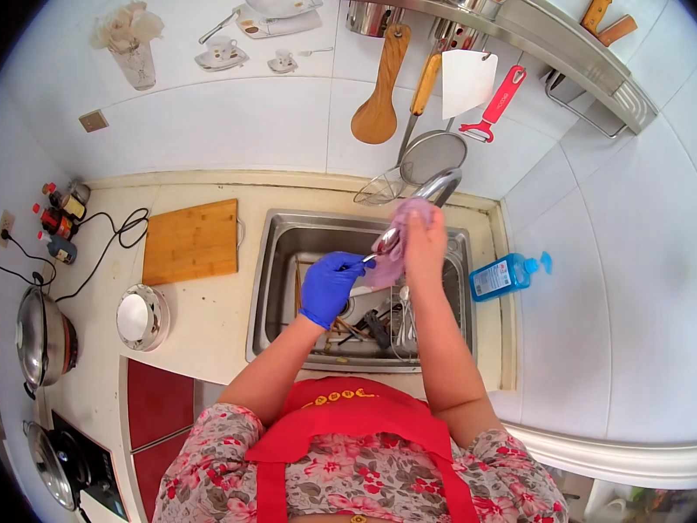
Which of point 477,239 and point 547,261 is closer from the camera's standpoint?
point 547,261

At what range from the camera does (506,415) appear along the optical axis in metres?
0.581

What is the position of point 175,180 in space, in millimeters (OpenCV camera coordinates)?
(-561, -260, 706)

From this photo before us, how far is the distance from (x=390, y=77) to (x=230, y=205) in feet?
1.997

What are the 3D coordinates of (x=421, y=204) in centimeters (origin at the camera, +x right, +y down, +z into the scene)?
(10.1, -8.0, 36.0)

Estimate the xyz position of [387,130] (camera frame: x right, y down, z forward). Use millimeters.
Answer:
(61, -212, 397)

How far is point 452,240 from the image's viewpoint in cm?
78.4

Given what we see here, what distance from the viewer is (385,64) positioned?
0.912 ft

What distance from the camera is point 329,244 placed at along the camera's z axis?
94.7cm

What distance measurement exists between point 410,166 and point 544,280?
17.31 inches

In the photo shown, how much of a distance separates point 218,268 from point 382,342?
54.2 cm

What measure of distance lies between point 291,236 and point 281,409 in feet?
1.853

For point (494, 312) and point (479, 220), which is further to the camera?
point (479, 220)

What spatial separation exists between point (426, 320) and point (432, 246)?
0.101m

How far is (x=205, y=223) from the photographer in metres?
0.712

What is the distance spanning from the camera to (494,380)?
25.45 inches

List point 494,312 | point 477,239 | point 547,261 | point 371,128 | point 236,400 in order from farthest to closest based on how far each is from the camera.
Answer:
1. point 477,239
2. point 494,312
3. point 547,261
4. point 371,128
5. point 236,400

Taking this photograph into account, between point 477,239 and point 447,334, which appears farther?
point 477,239

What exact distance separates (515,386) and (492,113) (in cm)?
67.7

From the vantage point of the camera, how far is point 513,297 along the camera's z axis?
673 mm

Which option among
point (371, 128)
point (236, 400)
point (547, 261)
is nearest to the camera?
point (236, 400)

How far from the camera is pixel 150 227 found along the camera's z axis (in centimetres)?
67.2

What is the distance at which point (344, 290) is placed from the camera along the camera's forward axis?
375 mm
